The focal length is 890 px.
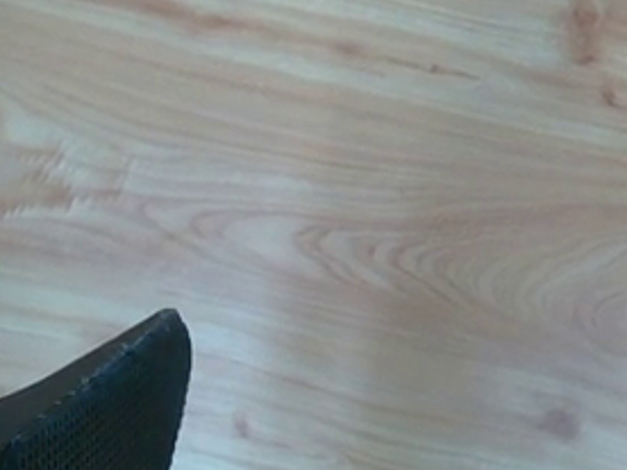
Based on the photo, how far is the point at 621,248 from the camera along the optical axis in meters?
0.367

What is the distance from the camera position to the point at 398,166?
1.215 ft

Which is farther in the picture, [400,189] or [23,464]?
[400,189]

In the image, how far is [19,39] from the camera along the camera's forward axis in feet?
1.235

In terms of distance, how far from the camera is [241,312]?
1.207ft

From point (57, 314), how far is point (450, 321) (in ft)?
0.520

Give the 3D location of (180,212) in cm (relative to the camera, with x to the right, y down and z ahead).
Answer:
(-5.3, -0.9, 37.1)

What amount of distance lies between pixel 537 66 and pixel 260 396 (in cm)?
18.1

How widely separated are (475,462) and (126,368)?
26.7 cm

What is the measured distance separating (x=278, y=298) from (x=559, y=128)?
5.48 inches

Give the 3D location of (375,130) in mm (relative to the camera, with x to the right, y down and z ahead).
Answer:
(27, -44, 372)

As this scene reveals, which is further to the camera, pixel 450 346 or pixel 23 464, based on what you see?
pixel 450 346

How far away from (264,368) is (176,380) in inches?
8.71

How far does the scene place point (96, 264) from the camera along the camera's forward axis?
14.57 inches

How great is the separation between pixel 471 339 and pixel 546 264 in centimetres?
4.5

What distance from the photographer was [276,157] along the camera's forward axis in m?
0.371

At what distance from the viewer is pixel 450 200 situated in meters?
0.369

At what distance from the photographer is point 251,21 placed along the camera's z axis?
0.375m

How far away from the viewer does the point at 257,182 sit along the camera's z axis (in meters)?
0.371

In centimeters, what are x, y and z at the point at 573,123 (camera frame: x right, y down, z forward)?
(11.2, -4.8, 37.0)
